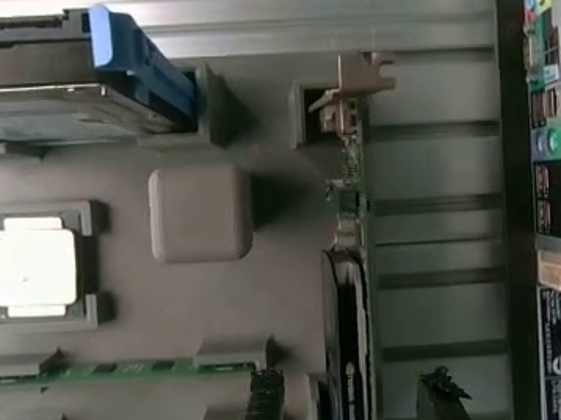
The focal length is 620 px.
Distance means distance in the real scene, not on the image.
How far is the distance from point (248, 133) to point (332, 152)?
45 mm

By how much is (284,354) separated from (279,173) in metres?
0.10

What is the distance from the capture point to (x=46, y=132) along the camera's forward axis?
0.864ft

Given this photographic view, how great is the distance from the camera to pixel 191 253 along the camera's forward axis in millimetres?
186

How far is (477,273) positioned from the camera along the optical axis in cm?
32.7

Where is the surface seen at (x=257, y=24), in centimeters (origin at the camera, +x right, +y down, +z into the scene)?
(-1.2, -9.8, 32.7)

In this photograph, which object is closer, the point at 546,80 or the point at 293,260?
the point at 546,80

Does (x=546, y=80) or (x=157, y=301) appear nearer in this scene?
(x=546, y=80)

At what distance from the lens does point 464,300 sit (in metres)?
0.33

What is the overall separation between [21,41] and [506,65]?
0.23 m

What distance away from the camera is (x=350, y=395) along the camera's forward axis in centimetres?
25.1

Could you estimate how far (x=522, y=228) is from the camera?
0.31 m

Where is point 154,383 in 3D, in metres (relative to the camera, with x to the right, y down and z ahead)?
(-0.066, 0.091, 0.330)

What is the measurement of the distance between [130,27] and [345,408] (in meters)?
0.17

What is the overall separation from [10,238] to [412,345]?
214 mm

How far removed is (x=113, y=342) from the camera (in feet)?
1.08

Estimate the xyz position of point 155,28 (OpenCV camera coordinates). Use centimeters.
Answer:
(-6.5, -9.6, 33.0)

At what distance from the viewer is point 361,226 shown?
0.25 meters

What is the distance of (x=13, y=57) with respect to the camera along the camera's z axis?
0.17 metres

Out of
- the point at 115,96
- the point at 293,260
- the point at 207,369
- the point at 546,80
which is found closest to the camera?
the point at 115,96

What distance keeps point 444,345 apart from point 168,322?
148 millimetres

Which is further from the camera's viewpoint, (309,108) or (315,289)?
(315,289)

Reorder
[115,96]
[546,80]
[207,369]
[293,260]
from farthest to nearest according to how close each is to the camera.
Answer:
[293,260], [207,369], [546,80], [115,96]
